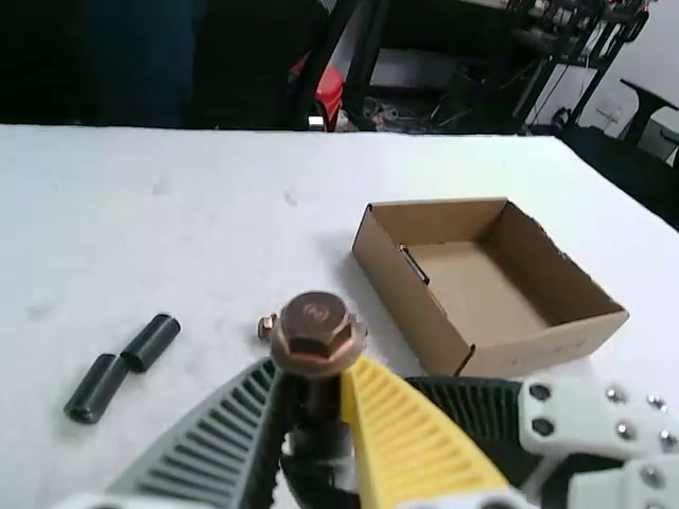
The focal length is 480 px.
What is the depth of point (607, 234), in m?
0.539
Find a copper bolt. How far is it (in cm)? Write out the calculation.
Location: (315, 336)
Edges: (286, 304), (342, 370)
Span in the image = sqrt((342 - 286)**2 + (370 - 304)**2) = 87 px
True span ~ 2.0 cm
Depth = focal length * true span / span in the image = 480 * 2.0 / 87 = 11.0 cm
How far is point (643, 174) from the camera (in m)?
1.528
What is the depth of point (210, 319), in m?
0.315
